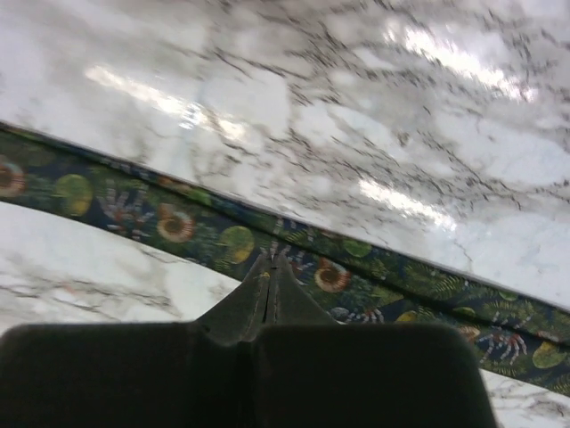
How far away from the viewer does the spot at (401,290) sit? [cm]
about 20.2 centimeters

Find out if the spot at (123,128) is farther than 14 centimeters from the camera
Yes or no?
yes

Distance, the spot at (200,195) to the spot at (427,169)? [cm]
about 11.8 centimeters

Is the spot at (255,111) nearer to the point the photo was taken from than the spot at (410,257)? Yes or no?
yes

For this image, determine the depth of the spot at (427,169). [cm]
about 17.2 centimeters

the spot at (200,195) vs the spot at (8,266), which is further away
the spot at (8,266)

